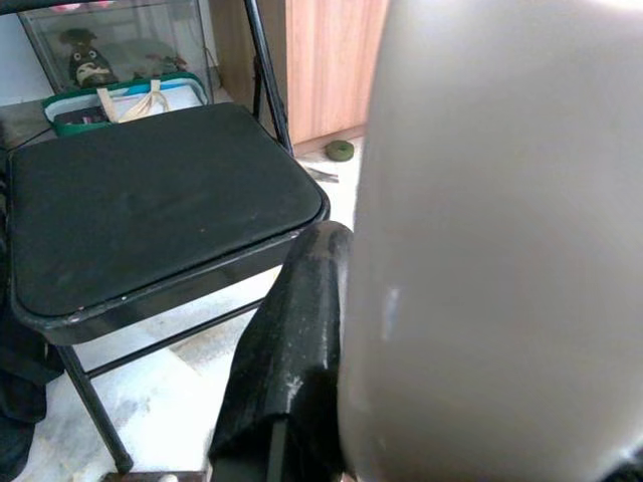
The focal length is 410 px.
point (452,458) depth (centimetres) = 6.2
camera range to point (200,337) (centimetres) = 82.2
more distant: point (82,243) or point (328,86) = point (328,86)
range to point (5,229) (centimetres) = 49.2
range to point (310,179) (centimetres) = 57.4
